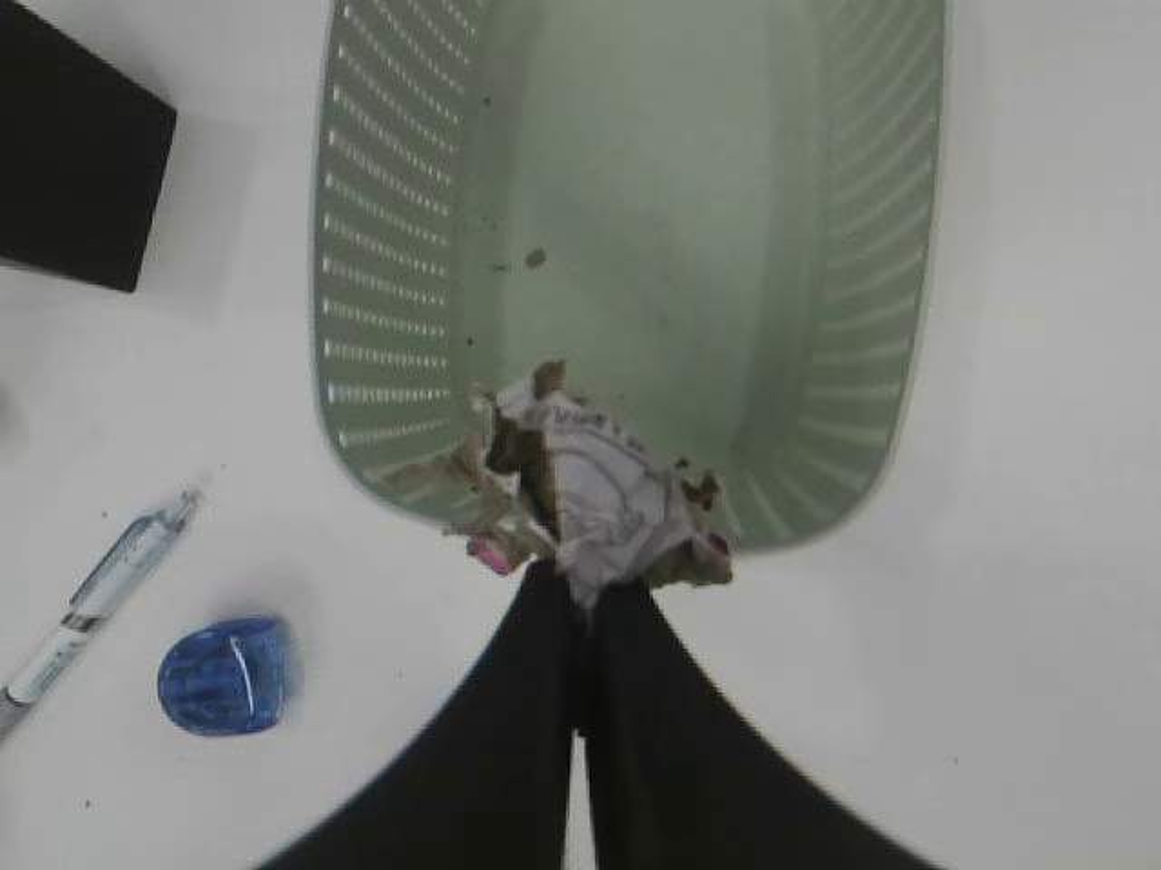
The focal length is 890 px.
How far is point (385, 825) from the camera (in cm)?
6.5
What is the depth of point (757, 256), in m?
0.307
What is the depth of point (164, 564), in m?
0.330
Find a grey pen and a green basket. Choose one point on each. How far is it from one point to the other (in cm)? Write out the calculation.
Grey pen: at (151, 533), depth ≈ 32.3 cm
Green basket: at (715, 167), depth ≈ 31.1 cm
Offset in the image plane ≈ 23.9 cm
Depth offset = 32.3 − 31.1 = 1.2 cm
Distance = √(offset in the image plane² + depth offset²) = √(23.9² + 1.2²) = 23.9 cm
